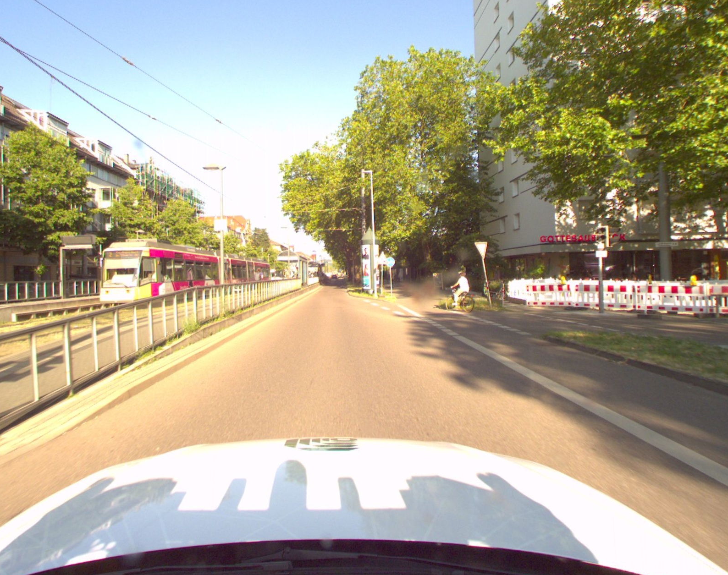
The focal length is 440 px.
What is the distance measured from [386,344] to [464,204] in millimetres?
28454

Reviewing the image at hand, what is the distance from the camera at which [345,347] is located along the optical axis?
9.95 meters

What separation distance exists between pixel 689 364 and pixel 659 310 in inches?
437

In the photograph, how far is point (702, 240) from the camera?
3227 centimetres

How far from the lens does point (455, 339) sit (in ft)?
37.9

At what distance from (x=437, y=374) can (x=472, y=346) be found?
3265mm

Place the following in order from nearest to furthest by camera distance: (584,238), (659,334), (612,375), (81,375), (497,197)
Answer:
(81,375) < (612,375) < (659,334) < (584,238) < (497,197)

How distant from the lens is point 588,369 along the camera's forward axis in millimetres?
7713

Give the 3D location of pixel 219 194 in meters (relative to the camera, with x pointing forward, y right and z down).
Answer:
(12.67, -4.33, -2.74)

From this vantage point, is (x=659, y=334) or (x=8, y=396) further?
(x=659, y=334)

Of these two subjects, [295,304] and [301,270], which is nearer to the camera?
[295,304]

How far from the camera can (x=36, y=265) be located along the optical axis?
38.5 metres

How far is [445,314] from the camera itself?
18.7 meters

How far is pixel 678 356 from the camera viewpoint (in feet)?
26.7

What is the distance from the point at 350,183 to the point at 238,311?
32354 millimetres

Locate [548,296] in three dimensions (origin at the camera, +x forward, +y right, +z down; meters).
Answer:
(22.07, 8.49, 0.37)

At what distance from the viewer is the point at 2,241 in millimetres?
32754

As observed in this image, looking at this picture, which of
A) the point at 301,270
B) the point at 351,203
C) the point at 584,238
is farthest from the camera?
the point at 351,203

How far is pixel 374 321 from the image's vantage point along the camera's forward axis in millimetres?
15840

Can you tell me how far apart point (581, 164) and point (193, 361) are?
15559 mm

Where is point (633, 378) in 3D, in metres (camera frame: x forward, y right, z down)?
(7.06, 3.87, 1.30)

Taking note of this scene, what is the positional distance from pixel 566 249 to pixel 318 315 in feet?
61.5

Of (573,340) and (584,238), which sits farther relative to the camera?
(584,238)
